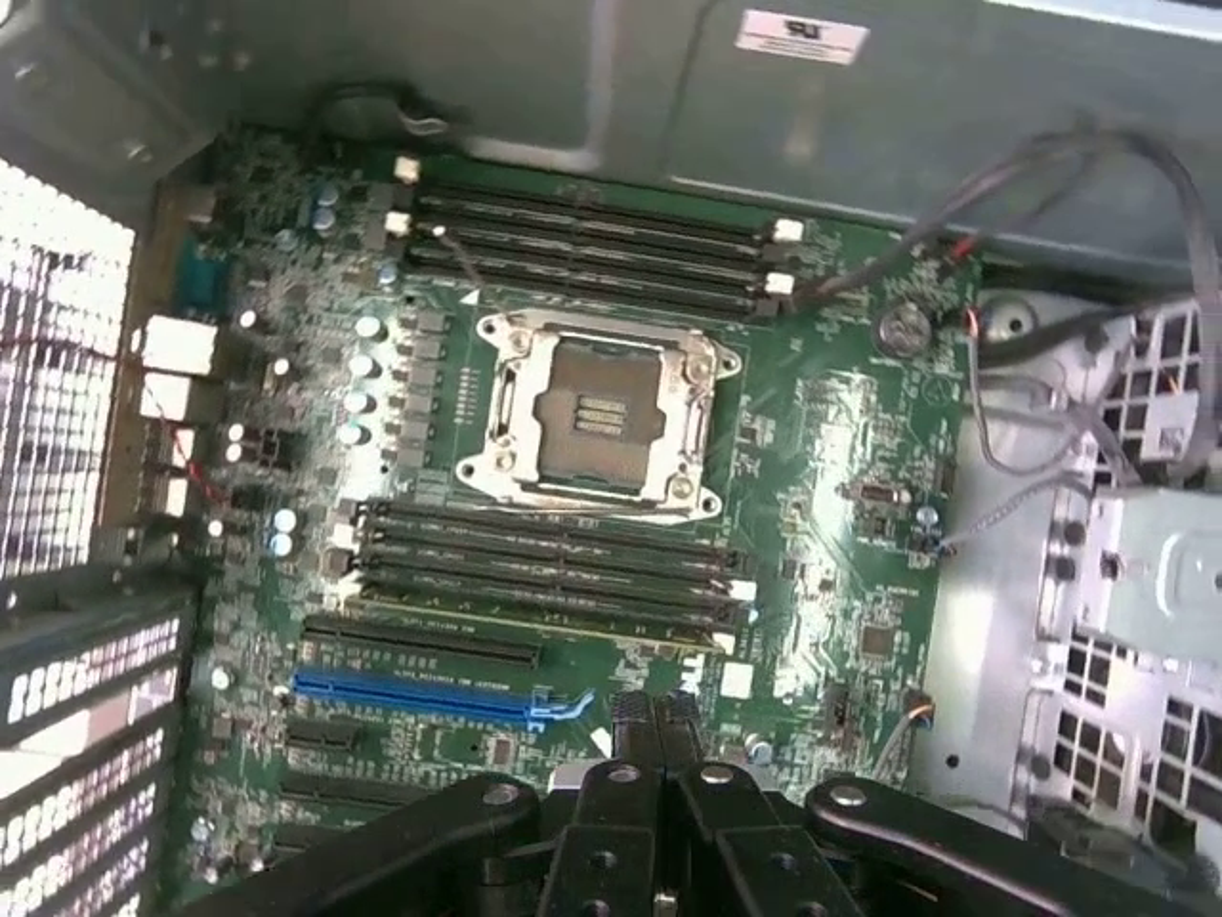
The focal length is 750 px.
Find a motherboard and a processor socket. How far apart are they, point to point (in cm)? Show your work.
Motherboard: at (541, 459), depth ≈ 28.9 cm
Processor socket: at (600, 409), depth ≈ 29.2 cm
Difference across the image ≈ 3.0 cm
Depth difference = 29.2 - 28.9 = 0.3 cm
Straight-line distance = sqrt(difference across the image^2 + depth difference^2) = sqrt(3.0^2 + 0.3^2) = 3.0 cm
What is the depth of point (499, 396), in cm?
28.9
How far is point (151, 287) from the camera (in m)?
0.261
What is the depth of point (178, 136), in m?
0.227
